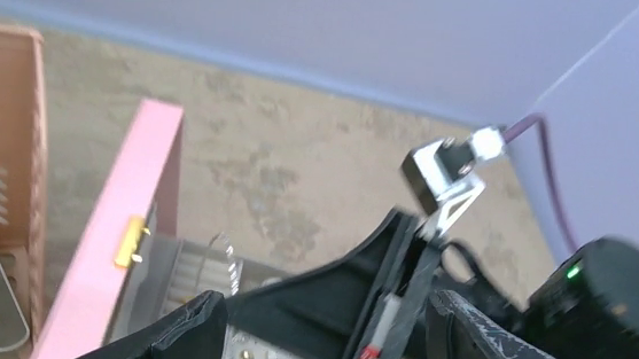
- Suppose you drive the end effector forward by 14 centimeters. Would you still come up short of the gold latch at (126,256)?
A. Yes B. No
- B
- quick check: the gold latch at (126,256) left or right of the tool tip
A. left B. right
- A
